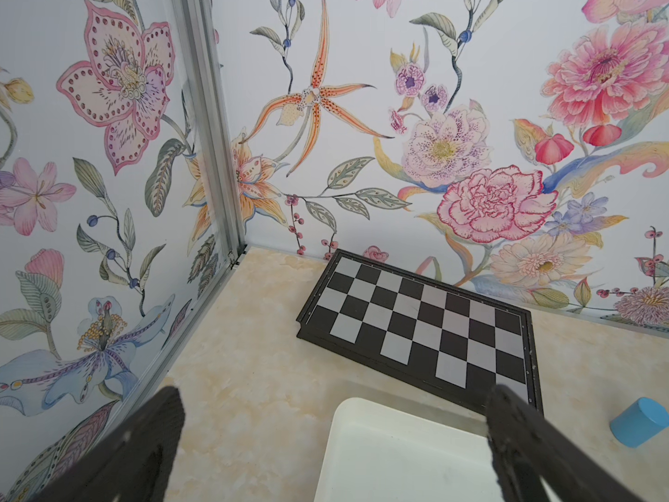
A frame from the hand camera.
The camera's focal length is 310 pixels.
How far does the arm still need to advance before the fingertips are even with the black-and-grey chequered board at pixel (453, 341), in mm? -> 248 millimetres
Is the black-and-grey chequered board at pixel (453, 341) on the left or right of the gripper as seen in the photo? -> right
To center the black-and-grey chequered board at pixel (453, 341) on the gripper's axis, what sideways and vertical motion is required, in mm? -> right by 158 millimetres; down by 231 millimetres
